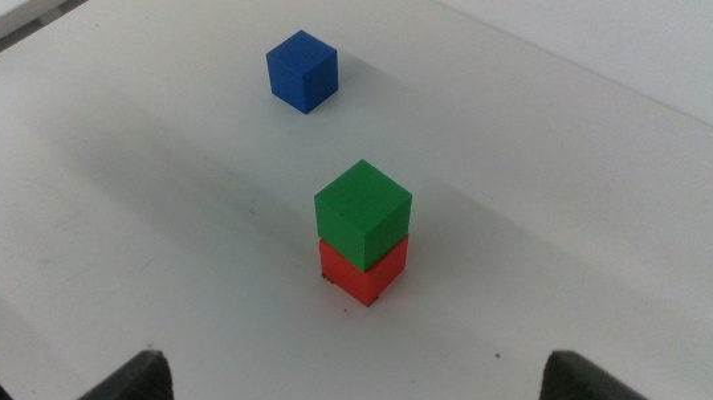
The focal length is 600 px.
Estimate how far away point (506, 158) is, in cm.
56.1
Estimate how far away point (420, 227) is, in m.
0.52
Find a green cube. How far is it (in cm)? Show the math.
Location: (363, 204)
Endpoints: (330, 245), (394, 181)
Span in the image = √((394 − 330)² + (245 − 181)²) = 91 px
Real span ≈ 6.6 cm
Depth = focal length × real span ÷ span in the image = 600 × 6.6 ÷ 91 = 43.5 cm
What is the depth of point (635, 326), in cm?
46.1
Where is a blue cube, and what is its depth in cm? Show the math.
Location: (304, 58)
Endpoints: (274, 93), (333, 47)
Span in the image = √((333 − 274)² + (93 − 47)²) = 75 px
Real span ≈ 7.5 cm
Depth = focal length × real span ÷ span in the image = 600 × 7.5 ÷ 75 = 60.0 cm
